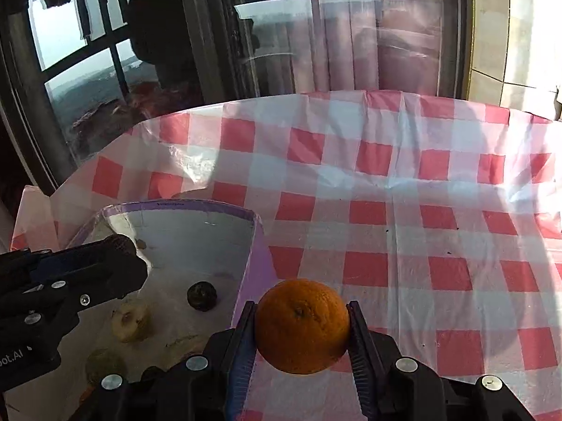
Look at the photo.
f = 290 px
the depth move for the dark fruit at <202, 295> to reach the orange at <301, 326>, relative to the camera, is closer
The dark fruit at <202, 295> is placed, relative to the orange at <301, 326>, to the left in this shot.
